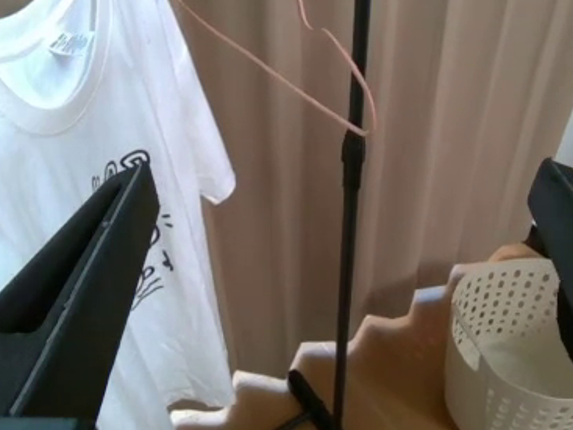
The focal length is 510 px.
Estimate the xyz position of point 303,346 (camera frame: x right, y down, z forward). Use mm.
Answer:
(54, 367, 1437)

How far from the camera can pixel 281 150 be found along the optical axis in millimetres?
913

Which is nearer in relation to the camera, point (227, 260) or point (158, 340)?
point (158, 340)

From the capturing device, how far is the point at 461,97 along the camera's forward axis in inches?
43.70

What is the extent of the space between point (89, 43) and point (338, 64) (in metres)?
0.509

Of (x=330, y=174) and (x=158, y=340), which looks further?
(x=330, y=174)

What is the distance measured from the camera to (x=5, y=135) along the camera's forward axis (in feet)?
1.285

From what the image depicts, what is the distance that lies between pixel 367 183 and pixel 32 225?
790mm

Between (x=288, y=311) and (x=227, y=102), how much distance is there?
568mm

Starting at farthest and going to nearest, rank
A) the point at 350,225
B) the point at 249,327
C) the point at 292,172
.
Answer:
the point at 249,327
the point at 292,172
the point at 350,225

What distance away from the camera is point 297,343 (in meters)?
1.388

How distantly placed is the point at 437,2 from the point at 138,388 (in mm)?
809

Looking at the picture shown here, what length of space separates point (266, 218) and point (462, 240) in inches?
29.91

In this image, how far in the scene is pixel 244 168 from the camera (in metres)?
0.925

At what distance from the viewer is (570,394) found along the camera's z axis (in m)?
1.227

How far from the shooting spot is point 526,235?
5.701 feet

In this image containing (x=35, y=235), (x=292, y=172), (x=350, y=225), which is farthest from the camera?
(x=292, y=172)

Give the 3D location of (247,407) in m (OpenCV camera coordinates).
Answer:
(-0.095, 0.493, 1.323)

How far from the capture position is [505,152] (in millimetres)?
1361

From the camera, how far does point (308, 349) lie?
1444 millimetres

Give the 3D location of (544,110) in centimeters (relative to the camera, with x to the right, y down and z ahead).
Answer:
(70.7, -28.6, 134.3)

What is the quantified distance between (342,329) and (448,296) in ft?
2.451

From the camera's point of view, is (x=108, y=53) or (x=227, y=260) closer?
(x=108, y=53)
